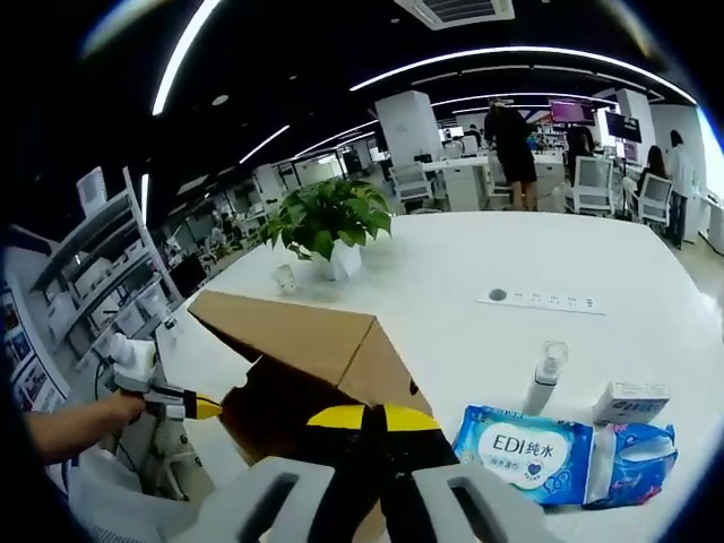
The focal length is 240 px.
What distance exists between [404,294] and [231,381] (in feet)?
1.540

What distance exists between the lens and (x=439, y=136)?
4.695 metres

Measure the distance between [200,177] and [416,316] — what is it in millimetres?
6362

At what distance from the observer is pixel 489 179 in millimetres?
2629

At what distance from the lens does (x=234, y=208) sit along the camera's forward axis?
535.0 cm

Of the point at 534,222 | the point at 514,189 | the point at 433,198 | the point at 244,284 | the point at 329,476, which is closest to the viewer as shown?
the point at 329,476

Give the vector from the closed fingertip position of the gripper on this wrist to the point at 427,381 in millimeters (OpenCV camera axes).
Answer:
(74, 87, 220)

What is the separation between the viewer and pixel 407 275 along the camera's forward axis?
637 mm

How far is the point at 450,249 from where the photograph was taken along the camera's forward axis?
0.698 metres

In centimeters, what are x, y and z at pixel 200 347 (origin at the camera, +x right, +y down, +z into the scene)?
(-57.8, 19.3, 63.8)

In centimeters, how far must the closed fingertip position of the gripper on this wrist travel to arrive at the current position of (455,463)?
7.1

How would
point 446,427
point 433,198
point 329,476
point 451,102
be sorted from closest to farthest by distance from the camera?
point 329,476 < point 446,427 < point 433,198 < point 451,102

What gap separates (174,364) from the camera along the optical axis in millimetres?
598

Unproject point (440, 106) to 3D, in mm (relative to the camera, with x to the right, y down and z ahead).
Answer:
(1849, -4985, 4877)

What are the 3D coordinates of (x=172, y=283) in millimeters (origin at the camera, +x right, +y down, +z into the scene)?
(-1688, -61, 1498)

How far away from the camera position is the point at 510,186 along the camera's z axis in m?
2.355

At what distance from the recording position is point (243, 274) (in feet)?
3.795

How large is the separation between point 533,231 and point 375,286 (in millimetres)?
559

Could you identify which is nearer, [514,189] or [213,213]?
[514,189]

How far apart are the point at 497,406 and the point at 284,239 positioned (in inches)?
24.30

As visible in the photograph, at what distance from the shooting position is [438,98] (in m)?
4.645

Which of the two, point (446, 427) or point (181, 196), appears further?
point (181, 196)

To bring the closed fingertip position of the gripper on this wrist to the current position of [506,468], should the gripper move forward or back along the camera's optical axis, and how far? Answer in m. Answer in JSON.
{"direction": "forward", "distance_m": 0.044}

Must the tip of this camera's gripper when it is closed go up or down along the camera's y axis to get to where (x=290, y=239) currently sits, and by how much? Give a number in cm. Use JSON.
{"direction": "up", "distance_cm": 19.5}

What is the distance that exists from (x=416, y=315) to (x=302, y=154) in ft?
20.059

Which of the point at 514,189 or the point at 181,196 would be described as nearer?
the point at 514,189

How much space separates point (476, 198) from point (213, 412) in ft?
10.532
